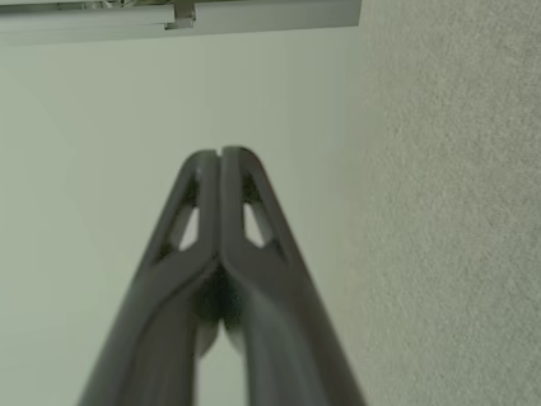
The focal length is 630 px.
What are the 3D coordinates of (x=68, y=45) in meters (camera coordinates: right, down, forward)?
(-0.248, -0.191, 0.736)

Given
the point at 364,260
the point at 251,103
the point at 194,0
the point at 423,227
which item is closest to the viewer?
the point at 423,227

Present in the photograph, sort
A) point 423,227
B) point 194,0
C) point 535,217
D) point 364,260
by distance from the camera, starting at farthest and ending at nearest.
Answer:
1. point 194,0
2. point 364,260
3. point 423,227
4. point 535,217

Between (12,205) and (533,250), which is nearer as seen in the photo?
(533,250)

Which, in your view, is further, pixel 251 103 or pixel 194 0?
pixel 251 103

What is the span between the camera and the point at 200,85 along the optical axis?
31.52 inches

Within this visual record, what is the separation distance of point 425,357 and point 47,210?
687 millimetres

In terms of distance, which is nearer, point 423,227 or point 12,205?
point 423,227

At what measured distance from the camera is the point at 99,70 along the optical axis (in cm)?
76.5

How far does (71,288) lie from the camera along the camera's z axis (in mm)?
1002

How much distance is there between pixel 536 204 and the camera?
9.08 inches

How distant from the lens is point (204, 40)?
29.92 inches

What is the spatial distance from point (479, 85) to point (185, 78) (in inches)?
22.64

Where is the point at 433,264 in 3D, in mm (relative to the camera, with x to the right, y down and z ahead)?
(77, 28, 320)

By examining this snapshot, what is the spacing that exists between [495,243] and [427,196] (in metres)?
0.063

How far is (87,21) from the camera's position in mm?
720

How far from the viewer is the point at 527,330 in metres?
0.246

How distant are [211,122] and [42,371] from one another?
58.7cm

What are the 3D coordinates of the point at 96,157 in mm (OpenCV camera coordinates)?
(-240, -61, 849)

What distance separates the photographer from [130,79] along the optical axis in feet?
2.557

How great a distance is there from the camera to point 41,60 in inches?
29.28

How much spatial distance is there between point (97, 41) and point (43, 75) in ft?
0.276

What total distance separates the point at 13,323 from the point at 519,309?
3.135 feet
